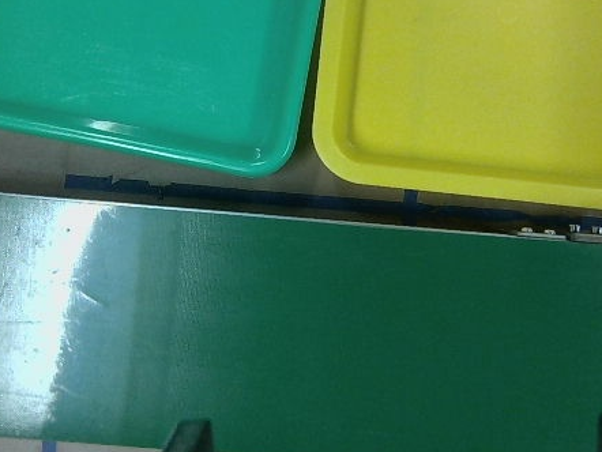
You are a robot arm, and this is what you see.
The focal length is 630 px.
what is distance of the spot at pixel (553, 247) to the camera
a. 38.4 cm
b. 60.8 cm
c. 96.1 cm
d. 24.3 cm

a

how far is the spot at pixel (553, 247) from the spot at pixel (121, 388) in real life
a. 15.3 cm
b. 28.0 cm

b

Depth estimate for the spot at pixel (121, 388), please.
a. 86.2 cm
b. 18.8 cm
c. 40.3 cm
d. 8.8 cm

c

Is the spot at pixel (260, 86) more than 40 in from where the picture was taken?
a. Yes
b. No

b

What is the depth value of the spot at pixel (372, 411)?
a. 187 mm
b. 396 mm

b

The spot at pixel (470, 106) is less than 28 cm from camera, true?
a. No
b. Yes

a

